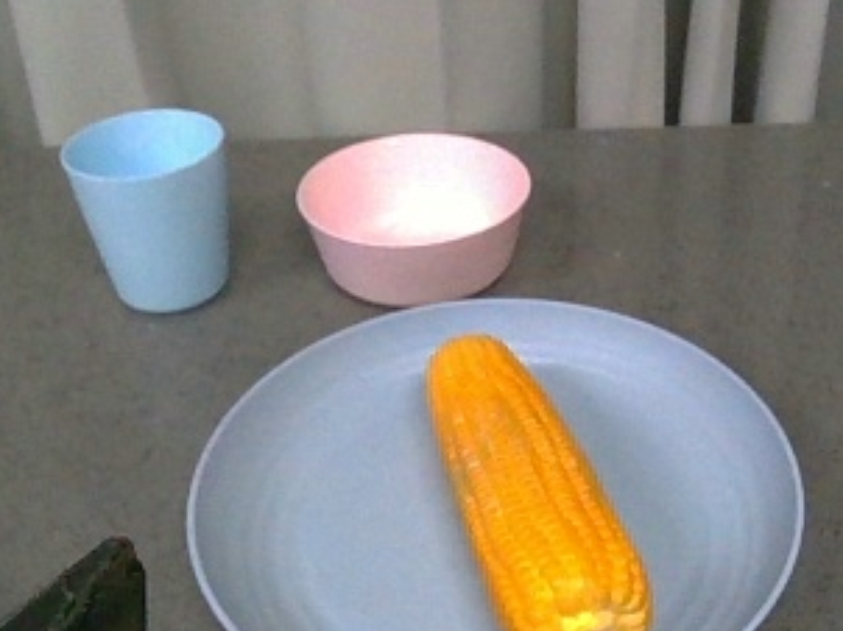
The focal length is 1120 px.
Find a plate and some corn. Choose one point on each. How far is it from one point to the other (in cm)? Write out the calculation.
Plate: at (314, 554), depth: about 40.9 cm
Corn: at (531, 501), depth: about 36.9 cm
Difference across the image: about 8.4 cm
Depth difference = 40.9 - 36.9 = 4.0 cm
Distance = sqrt(difference across the image^2 + depth difference^2) = sqrt(8.4^2 + 4.0^2) = 9.3 cm
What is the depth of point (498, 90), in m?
0.721
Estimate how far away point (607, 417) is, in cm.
46.8
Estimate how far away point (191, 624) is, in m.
0.389
